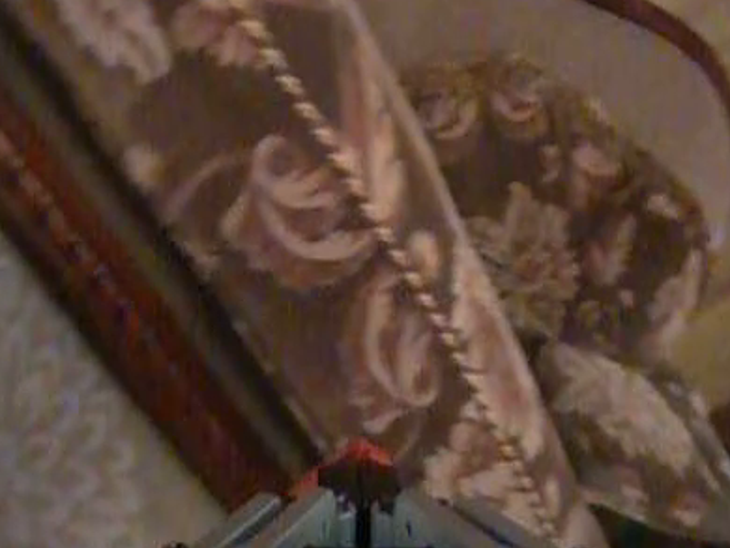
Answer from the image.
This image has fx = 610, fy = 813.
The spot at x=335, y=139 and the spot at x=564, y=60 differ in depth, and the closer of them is the spot at x=335, y=139.
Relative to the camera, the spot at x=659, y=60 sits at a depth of 1.58 m.
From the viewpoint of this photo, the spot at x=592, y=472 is 1.13 m away.
